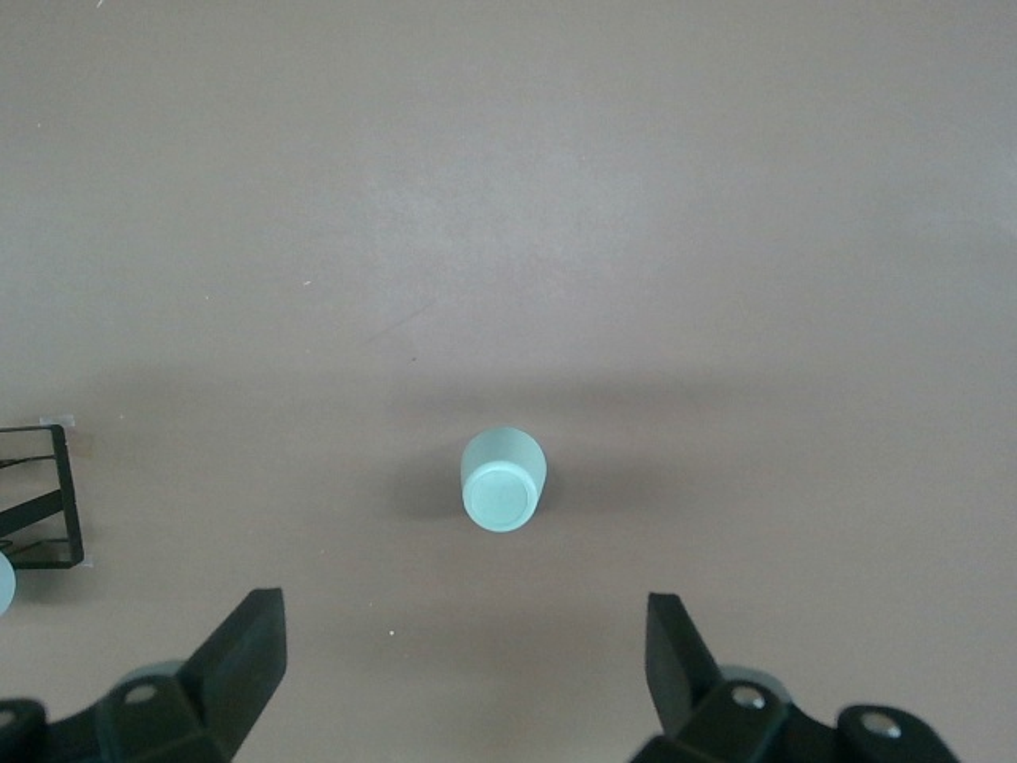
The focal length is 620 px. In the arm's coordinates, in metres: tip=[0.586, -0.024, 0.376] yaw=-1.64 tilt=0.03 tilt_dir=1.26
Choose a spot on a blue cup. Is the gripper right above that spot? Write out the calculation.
Blue cup: at (502, 469)
Spot straight below the gripper: (506, 405)
Gap right in the image ≈ -0.001 m
Gap up in the image ≈ -0.036 m
Image right, in the arm's axes = (cos(yaw), sin(yaw)) = (cos(-1.64), sin(-1.64)) = (-0.069, -0.998)
Image up, in the arm's axes = (-sin(yaw), cos(yaw)) = (0.998, -0.069)
Move = gap right · image right + gap up · image up = -0.001 · (-0.069, -0.998) + (-0.036) · (0.998, -0.069) = (-0.036, 0.003) m
Target = tip + move = (0.586, -0.024) + (-0.036, 0.003) = (0.550, -0.021) m
Length of the move = √((-0.036)² + 0.003²) = 0.036 m
Lined up (within 0.02 m)? 0.036 ≥ 0.02, so no
